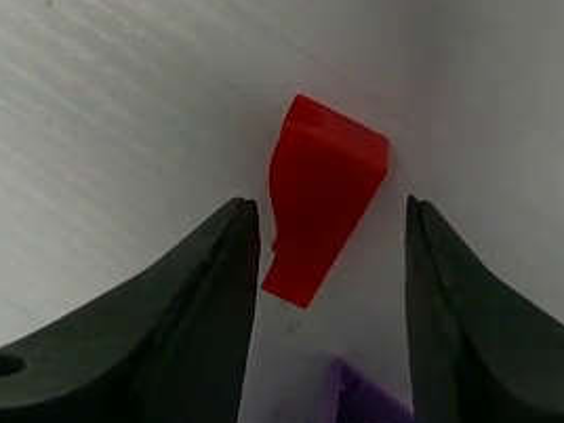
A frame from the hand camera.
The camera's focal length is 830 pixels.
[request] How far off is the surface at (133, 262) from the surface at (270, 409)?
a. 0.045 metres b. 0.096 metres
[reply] a.
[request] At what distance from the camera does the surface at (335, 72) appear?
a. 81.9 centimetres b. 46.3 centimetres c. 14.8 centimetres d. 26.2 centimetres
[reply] c.
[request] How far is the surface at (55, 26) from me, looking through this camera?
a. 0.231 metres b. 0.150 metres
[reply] b.
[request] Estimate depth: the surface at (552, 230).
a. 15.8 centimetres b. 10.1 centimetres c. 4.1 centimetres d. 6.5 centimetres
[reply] a.
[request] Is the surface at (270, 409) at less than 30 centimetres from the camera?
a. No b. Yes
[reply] b.
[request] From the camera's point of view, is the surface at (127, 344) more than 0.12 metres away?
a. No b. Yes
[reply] a.
